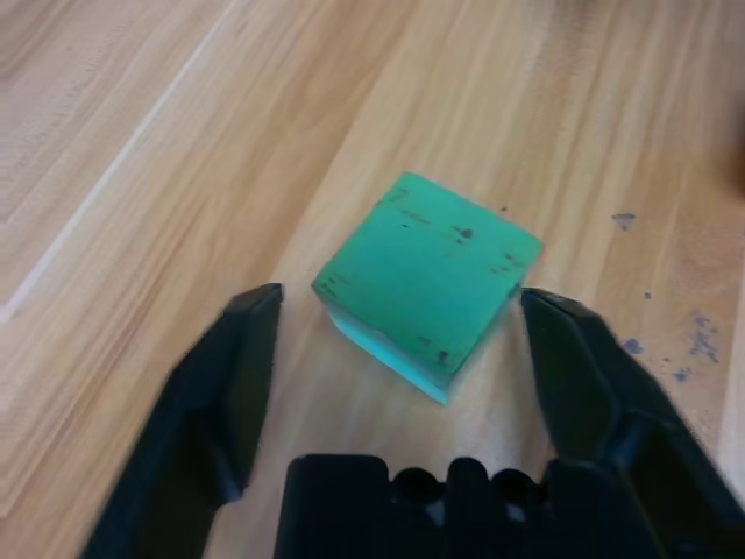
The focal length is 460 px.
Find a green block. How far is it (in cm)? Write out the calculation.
Position in the image: (427, 283)
Edges: (351, 233), (492, 322)
Apparent size = √((492 - 351)² + (322 - 233)²) = 167 px
Physical size ≈ 3.9 cm
Depth = focal length · physical size / apparent size = 460 · 3.9 / 167 = 10.7 cm
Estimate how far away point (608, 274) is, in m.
0.140
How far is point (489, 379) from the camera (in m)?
0.132
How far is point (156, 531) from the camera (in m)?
0.064
